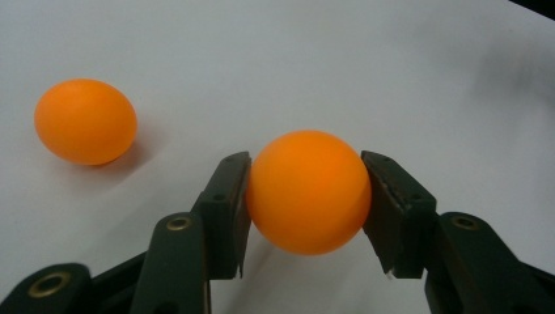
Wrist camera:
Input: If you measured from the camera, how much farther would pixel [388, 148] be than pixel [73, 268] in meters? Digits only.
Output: 0.125
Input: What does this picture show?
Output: A black two-fingered gripper holds an orange ball above a plain pale surface, with another orange ball lying to the left.
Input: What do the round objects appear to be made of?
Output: Smooth plastic
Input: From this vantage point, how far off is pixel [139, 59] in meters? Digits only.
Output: 0.191
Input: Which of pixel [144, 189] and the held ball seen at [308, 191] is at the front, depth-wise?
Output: held ball seen at [308, 191]
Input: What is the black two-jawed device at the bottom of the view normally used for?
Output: Gripping and picking up objects
